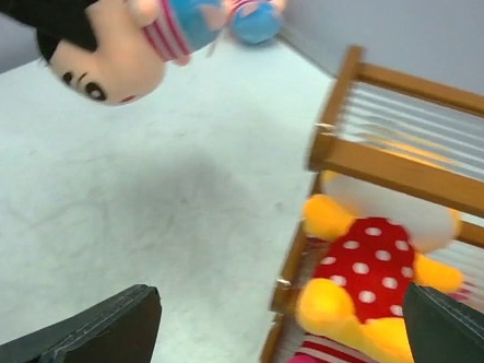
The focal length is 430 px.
If the gripper travels 0.6 m the way it's pointing, do its fingertips stop short of the point level with the peach-faced stuffed toy seen at <151, 24>?
A: No B: Yes
A
Which lateral direction increases the gripper's distance from the peach-faced stuffed toy seen at <151, 24>?
A: left B: right
B
